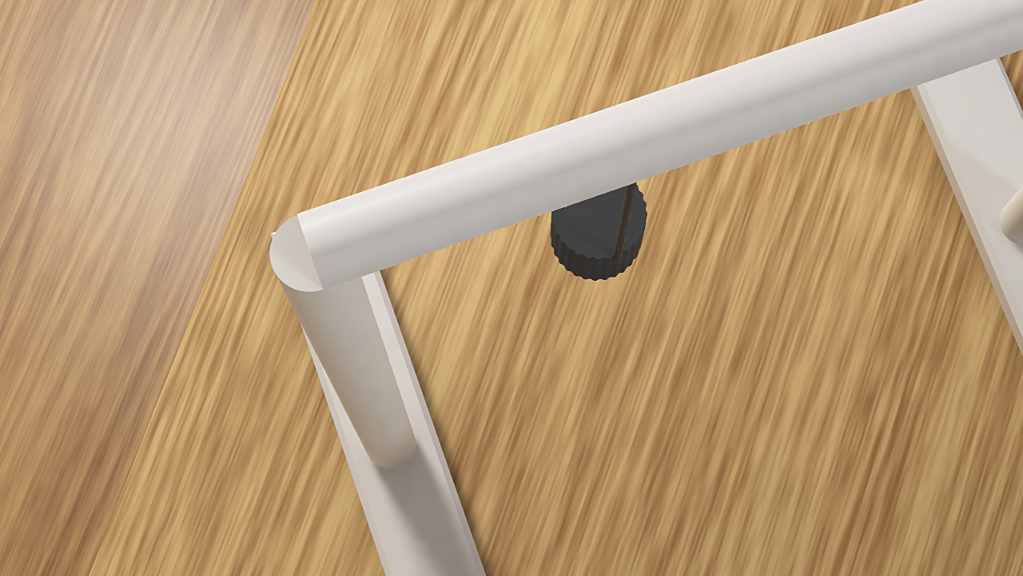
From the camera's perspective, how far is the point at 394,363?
2.131 feet

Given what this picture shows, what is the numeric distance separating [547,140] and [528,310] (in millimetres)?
272

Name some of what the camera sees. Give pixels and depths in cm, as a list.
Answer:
- cap (597, 234): 49.9 cm

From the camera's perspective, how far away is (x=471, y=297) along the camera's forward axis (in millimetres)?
667

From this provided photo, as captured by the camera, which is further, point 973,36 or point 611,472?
point 611,472

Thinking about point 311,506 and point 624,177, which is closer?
point 624,177

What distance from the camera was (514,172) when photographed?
1.290 ft

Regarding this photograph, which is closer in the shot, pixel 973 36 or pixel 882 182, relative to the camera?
pixel 973 36

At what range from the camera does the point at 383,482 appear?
0.641 metres

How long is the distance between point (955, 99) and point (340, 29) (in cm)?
21.0

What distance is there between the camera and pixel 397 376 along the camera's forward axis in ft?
2.128

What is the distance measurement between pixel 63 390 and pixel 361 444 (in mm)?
956

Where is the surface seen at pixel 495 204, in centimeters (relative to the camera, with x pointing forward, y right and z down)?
(39.3, -0.3, -1.6)

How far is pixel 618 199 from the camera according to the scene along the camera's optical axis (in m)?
0.501

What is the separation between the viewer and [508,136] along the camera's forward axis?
0.679 m

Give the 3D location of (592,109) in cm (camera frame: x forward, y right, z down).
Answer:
(68.2, 2.8, -6.1)

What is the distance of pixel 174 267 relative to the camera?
1573mm

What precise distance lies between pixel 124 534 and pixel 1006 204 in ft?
1.009
